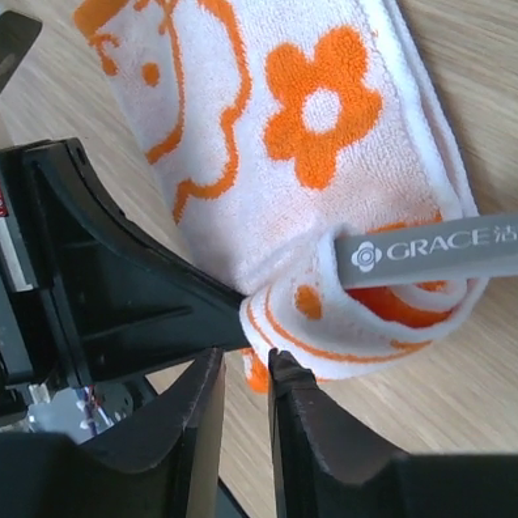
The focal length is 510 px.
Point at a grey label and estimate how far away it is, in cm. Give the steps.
Position in the image: (504, 245)
Opposite edges: (469, 219), (474, 278)
Span in pixels = sqrt((474 - 469)^2 + (278 - 219)^2) = 59 px
Physical span ≈ 1.6 cm
Distance from the camera = focal length * physical span / span in pixels = 510 * 1.6 / 59 = 13.8 cm
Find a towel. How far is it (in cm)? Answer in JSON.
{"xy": [280, 105], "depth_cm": 18.8}
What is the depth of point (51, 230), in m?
0.196
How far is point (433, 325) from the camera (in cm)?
15.2
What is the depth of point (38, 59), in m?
0.394
